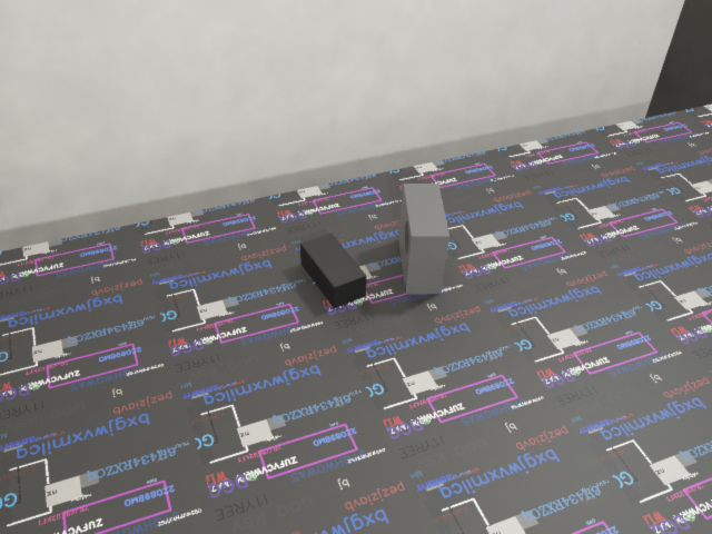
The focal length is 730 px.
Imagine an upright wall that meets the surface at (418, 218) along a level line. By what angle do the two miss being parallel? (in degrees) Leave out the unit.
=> 90
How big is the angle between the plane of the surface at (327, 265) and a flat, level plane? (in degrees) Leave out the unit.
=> 1
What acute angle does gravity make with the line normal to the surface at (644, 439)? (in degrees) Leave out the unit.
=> 0
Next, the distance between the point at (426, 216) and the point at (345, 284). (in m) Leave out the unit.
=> 0.128
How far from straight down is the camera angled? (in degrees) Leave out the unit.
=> 48
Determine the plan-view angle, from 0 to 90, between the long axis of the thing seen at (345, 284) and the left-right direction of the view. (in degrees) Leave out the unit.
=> 61
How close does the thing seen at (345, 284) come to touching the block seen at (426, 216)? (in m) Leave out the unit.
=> 0.051
